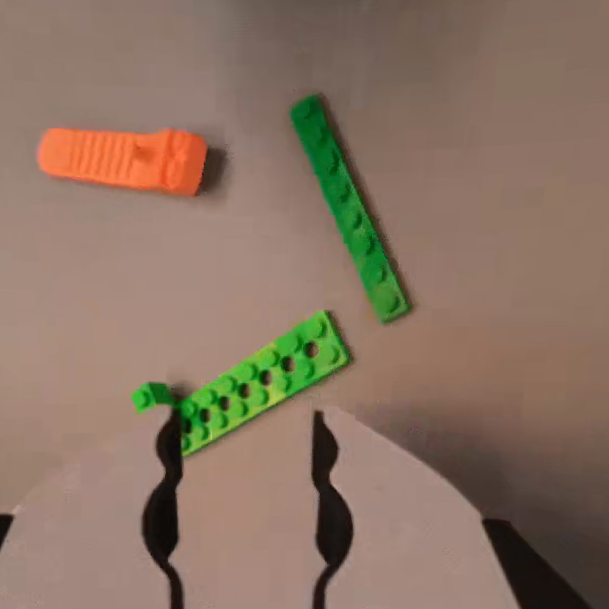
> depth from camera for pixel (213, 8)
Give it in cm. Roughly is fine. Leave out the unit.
20
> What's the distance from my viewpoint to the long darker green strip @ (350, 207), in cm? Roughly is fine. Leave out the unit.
17
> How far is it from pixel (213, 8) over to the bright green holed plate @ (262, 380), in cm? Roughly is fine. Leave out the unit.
11
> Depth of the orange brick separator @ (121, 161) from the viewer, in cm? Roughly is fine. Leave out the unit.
20
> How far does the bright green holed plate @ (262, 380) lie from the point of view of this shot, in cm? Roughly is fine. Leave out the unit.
17
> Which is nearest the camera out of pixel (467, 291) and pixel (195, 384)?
pixel (467, 291)
